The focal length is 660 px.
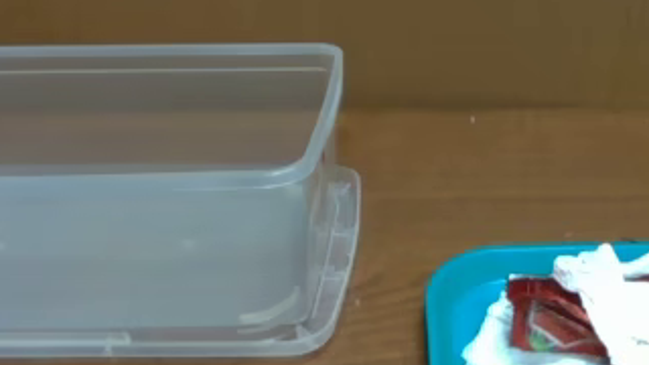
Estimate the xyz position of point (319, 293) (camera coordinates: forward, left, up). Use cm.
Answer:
(38.0, 0.2, -6.3)

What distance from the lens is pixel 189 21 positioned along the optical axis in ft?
1.996

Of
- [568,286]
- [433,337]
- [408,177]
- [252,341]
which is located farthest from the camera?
[408,177]

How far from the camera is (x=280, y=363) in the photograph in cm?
34.1

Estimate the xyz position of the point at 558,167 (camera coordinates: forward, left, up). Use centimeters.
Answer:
(49.4, -18.3, 1.2)

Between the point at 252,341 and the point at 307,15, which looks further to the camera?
the point at 307,15

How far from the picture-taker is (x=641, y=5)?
536mm

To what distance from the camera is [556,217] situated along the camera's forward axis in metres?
0.434

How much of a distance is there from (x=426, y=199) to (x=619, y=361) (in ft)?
0.689

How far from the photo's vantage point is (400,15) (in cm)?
57.5

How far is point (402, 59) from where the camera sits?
1.951ft

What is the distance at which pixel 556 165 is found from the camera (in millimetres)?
497

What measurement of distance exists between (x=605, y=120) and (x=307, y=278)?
344mm

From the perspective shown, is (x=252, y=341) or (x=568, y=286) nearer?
(x=568, y=286)

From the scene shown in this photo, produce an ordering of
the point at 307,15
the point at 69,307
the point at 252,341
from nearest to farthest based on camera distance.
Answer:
the point at 252,341
the point at 69,307
the point at 307,15

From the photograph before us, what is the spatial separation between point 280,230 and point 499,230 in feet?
0.557

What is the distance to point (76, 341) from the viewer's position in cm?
36.3

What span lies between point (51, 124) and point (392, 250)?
0.264 meters

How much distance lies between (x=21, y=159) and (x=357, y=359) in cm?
32.5

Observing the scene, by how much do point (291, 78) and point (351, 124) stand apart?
153 millimetres

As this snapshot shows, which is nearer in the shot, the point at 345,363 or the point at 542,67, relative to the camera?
the point at 345,363

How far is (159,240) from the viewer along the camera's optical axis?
34.2cm

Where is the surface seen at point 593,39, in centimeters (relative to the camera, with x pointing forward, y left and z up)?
(55.7, -23.8, 12.8)
